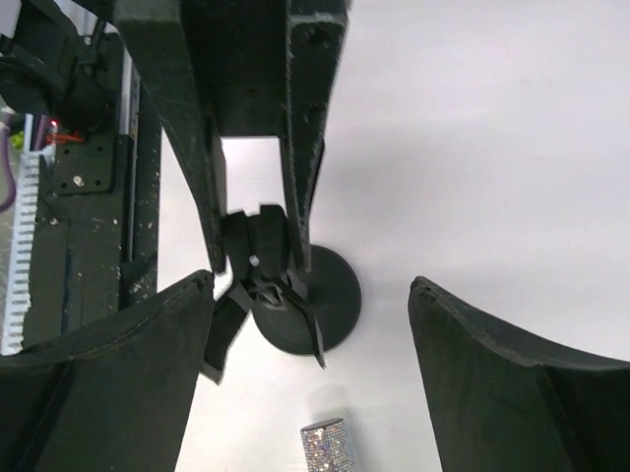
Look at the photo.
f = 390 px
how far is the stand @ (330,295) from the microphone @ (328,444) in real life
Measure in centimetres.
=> That's roughly 12.9cm.
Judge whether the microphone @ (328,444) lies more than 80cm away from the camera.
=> no
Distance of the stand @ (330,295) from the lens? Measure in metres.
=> Roughly 0.374m from the viewpoint.
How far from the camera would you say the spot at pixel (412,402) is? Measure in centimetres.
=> Depth: 35.9cm.
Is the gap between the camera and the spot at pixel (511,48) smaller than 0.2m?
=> no
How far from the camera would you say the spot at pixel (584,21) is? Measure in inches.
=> Around 16.3in.
